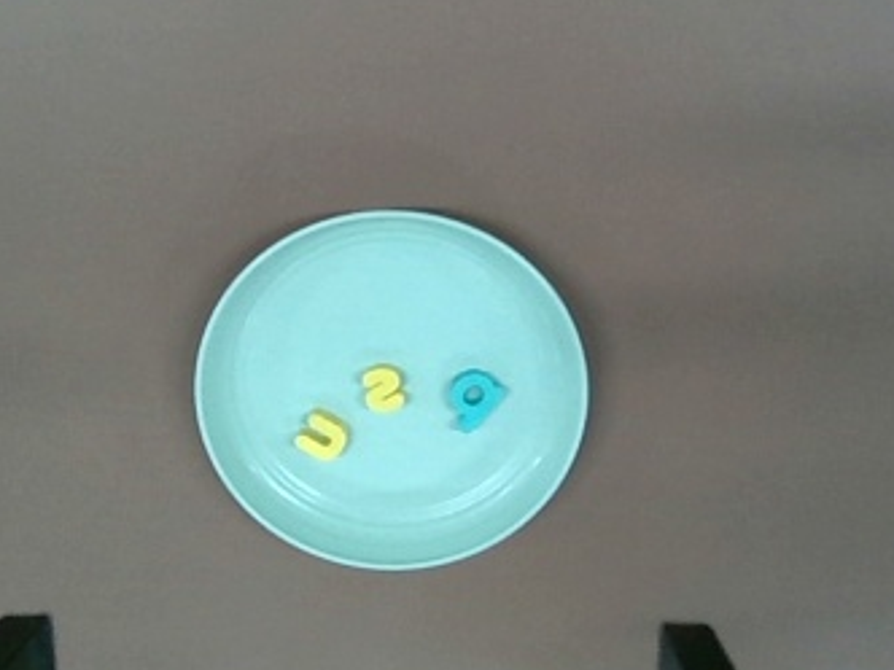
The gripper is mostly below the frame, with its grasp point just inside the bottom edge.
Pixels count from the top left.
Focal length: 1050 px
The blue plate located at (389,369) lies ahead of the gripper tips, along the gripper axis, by 38 cm.
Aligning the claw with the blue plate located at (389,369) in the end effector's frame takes 1 cm left and 4 cm down.
